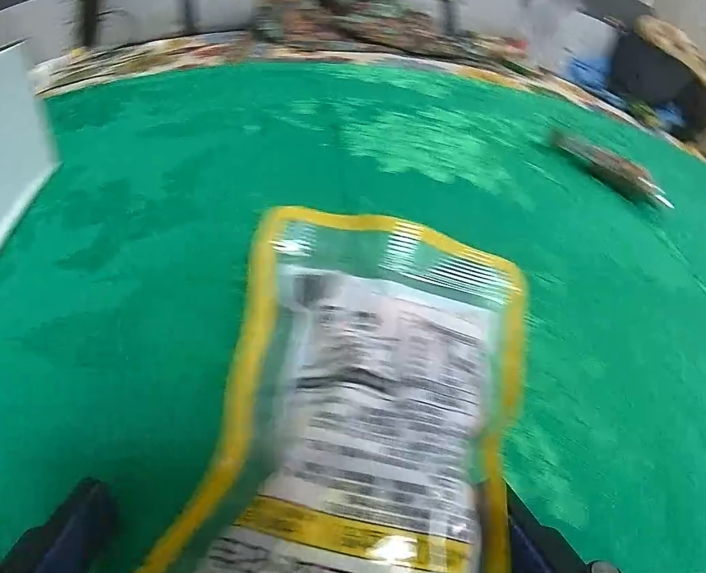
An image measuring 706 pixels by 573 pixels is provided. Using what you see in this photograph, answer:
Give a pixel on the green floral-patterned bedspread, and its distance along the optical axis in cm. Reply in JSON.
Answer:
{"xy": [161, 316], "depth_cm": 14.2}

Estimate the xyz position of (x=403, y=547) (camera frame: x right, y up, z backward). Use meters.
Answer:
(0.013, -0.054, -0.076)

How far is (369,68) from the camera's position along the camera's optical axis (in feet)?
1.368

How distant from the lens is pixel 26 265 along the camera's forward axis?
0.157m

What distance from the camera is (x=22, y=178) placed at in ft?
0.606

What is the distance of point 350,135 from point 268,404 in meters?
0.205

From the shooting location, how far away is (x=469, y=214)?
0.213 meters

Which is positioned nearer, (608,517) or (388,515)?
(388,515)

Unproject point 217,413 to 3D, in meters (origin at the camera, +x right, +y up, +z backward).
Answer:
(-0.041, -0.038, -0.117)

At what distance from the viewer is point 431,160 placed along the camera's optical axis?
25.4 cm

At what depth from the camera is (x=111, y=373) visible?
12.2 centimetres

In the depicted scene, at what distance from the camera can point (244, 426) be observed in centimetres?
11.3

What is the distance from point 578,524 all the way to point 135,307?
174mm

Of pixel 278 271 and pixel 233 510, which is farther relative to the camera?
pixel 278 271

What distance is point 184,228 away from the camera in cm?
18.1

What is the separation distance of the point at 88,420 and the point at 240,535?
69 millimetres

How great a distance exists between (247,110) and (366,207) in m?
0.155
